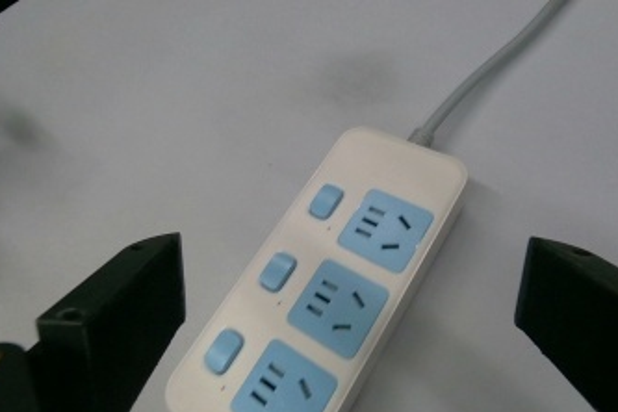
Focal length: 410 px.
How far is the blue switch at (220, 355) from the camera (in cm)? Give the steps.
True span ≈ 1.9 cm
Edge pixels: (210, 370), (237, 332)
Span in the image = √((237 - 210)² + (370 - 332)²) = 47 px
Distance from the camera = focal length · true span / span in the image = 410 · 1.9 / 47 = 16.6 cm
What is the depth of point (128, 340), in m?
0.073
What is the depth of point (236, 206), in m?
0.247
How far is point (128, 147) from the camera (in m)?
0.296
